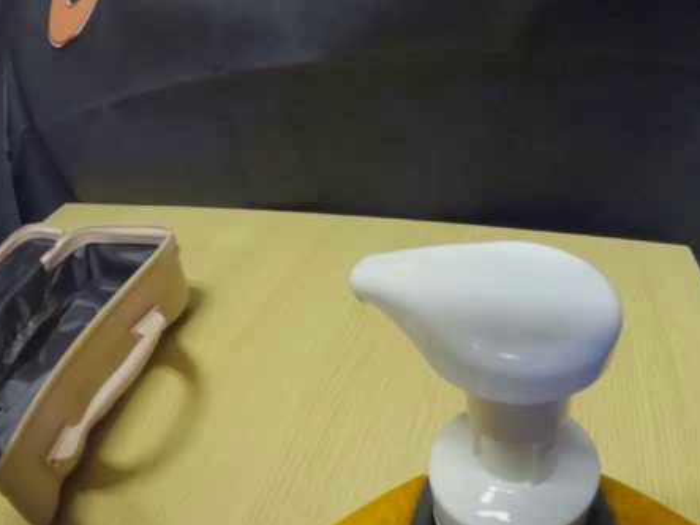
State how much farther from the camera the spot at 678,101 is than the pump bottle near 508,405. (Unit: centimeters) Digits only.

35.9

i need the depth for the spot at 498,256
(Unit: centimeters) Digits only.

9.2

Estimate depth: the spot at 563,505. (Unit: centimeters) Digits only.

9.9

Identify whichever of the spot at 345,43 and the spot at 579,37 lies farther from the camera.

spot at 345,43

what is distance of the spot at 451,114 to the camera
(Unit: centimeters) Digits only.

54.2

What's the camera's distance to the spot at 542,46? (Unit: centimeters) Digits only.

46.5

